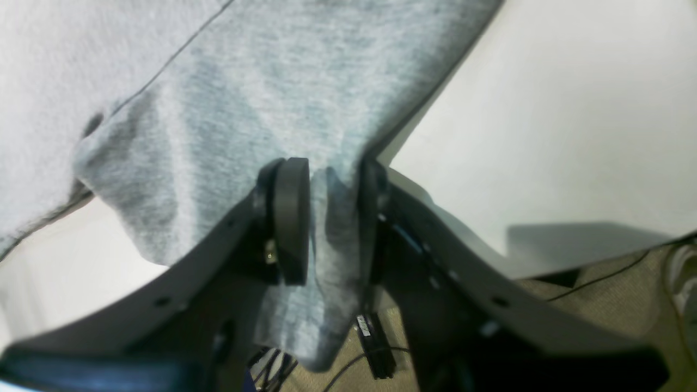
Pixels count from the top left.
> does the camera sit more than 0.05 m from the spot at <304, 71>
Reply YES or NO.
YES
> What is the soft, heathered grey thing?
It is a piece of grey fabric, possibly a garment.
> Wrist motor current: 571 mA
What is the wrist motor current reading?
571 mA
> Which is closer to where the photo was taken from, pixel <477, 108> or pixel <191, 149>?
pixel <477, 108>
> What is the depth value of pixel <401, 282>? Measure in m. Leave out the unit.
0.084
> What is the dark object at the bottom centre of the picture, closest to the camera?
The robot's gripper
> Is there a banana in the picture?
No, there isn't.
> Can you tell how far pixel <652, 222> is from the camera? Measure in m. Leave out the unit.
0.083
